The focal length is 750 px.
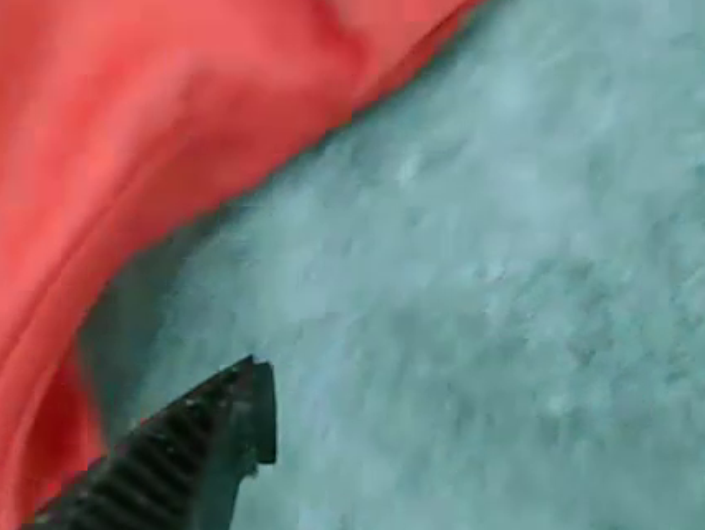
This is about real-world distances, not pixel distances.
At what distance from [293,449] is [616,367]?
8.8cm

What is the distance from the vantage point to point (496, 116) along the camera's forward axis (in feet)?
0.609

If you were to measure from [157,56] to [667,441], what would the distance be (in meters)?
0.165

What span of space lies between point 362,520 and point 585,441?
6.3 centimetres

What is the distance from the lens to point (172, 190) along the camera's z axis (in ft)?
0.541

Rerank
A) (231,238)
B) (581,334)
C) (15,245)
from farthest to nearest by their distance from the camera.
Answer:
(581,334)
(231,238)
(15,245)

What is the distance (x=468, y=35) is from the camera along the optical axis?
181 millimetres

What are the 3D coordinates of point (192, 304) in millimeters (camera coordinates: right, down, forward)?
(-39, 10, 178)

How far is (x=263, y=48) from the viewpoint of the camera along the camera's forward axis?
166mm

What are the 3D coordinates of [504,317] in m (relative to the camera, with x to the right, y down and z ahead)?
(0.039, 0.014, 0.194)

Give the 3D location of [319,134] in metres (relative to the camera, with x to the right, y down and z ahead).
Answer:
(-0.008, -0.030, 0.176)

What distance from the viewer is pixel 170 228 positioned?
6.76 inches

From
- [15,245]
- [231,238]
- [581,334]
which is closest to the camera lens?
[15,245]

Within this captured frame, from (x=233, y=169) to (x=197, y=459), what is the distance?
83mm

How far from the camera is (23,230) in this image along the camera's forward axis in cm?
15.1

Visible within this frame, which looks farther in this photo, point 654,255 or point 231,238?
point 654,255

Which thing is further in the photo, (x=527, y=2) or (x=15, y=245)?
(x=527, y=2)

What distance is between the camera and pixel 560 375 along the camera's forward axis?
20.0 centimetres

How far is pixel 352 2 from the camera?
0.173m

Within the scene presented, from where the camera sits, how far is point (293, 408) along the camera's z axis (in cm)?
18.7

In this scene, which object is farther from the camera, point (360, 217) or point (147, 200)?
point (360, 217)

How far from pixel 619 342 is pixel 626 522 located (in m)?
0.053

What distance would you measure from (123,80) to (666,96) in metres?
0.130
